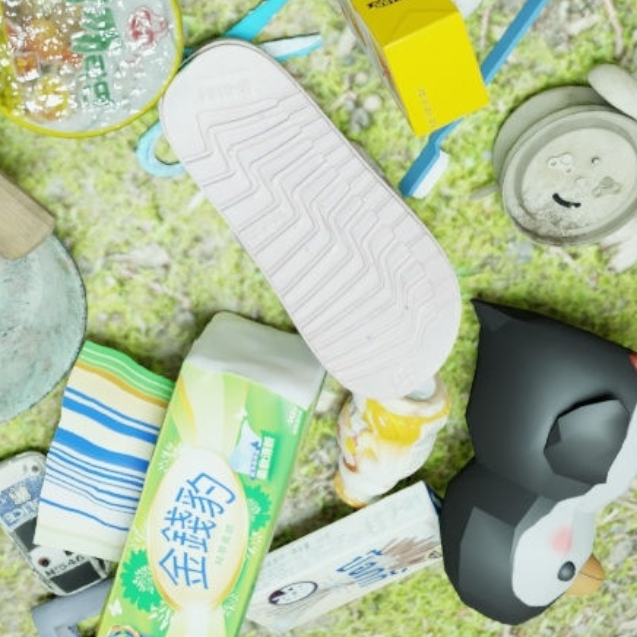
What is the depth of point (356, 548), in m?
0.87
